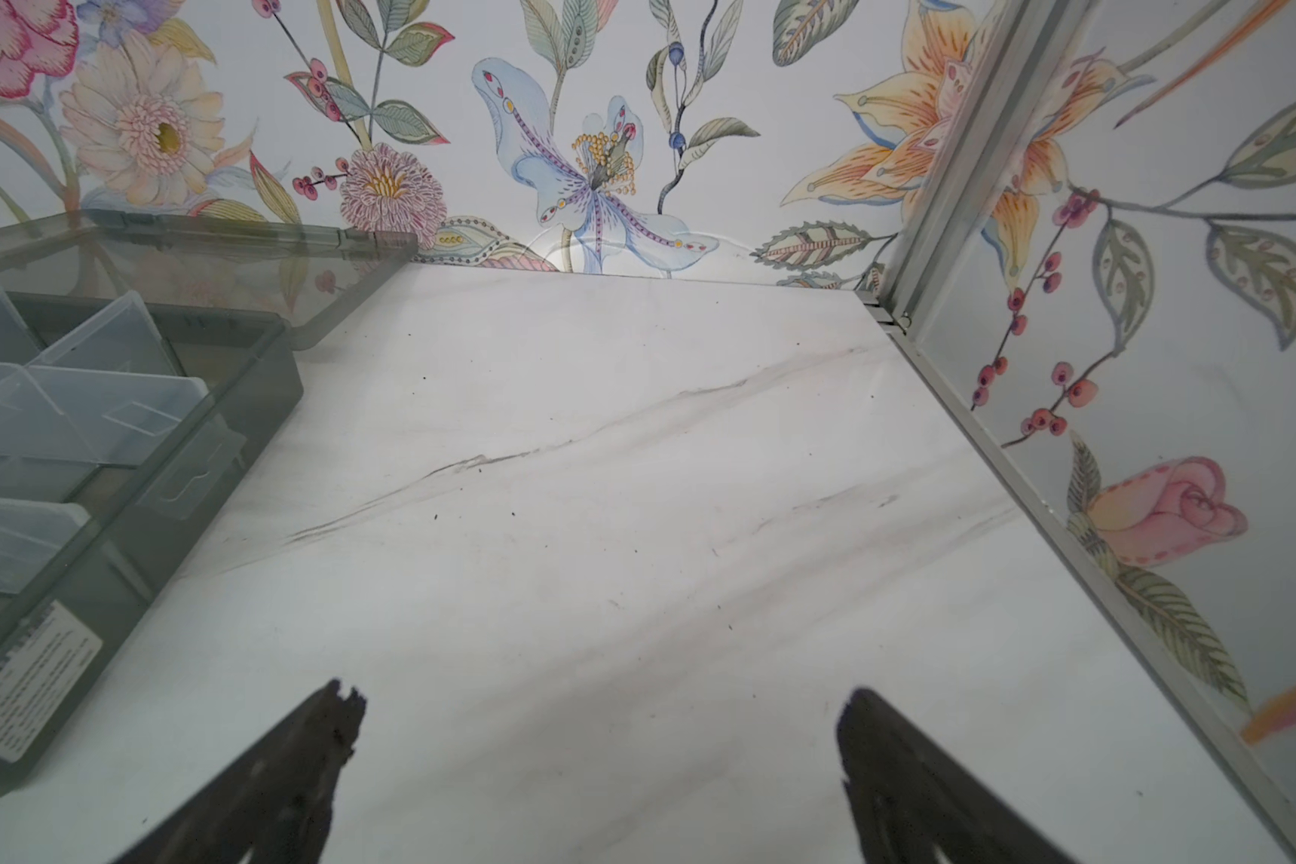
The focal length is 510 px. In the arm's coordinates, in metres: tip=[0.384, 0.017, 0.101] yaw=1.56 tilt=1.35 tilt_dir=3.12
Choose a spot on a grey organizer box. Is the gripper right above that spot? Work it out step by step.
Grey organizer box: at (82, 419)
Spot straight below the gripper: (564, 857)
Error right in the picture ≈ -0.223 m
Error up in the picture ≈ 0.139 m
Picture right, in the arm's axes = (cos(yaw), sin(yaw)) = (cos(1.56), sin(1.56)) = (0.011, 1.000)
Picture up, in the arm's axes = (-sin(yaw), cos(yaw)) = (-1.000, 0.011)
Move = error right × picture right + error up × picture up = -0.223 × (0.011, 1.000) + 0.139 × (-1.000, 0.011) = (-0.141, -0.221) m
Goal = tip + move = (0.384, 0.017) + (-0.141, -0.221) = (0.243, -0.204) m
Distance to move = √((-0.141)² + (-0.221)²) = 0.262 m
Lined up (within 0.02 m)? 0.262 ≥ 0.02, so no
